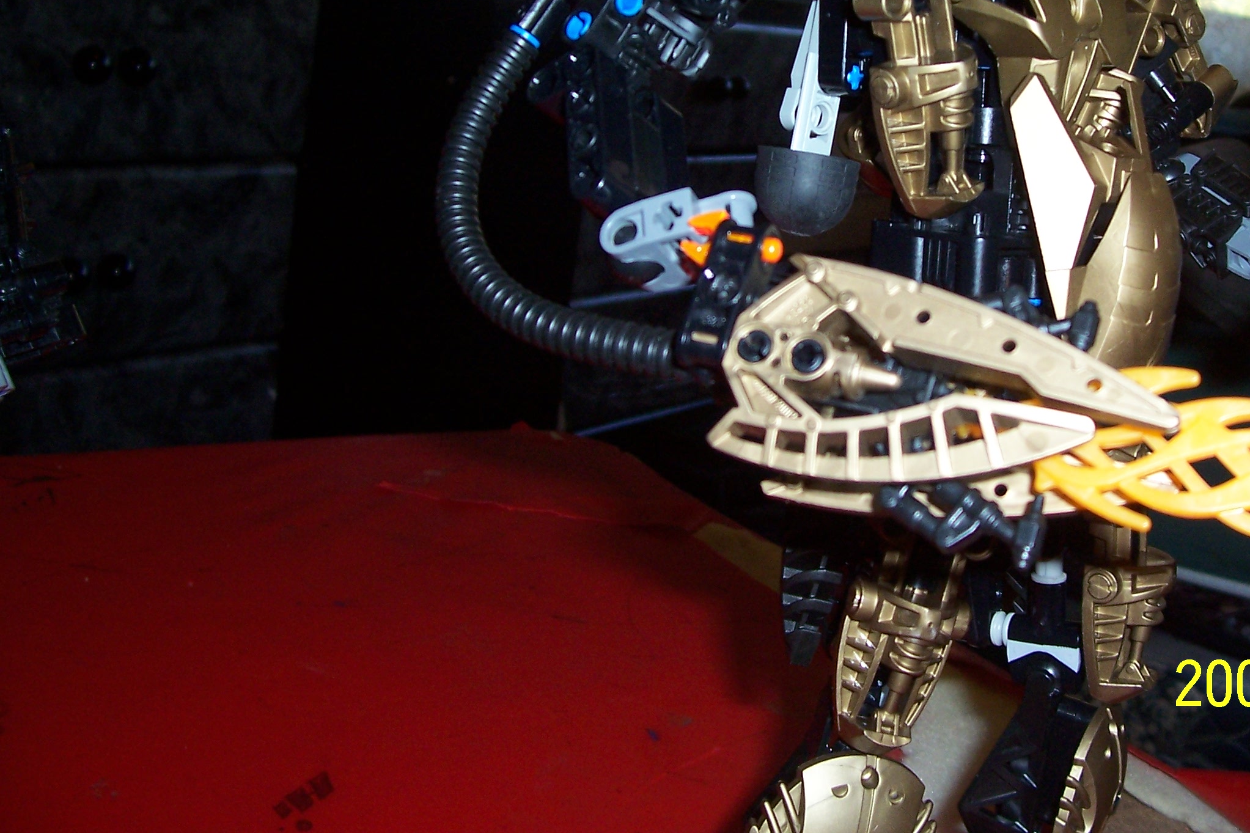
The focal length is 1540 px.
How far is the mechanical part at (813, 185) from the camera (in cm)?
34.5
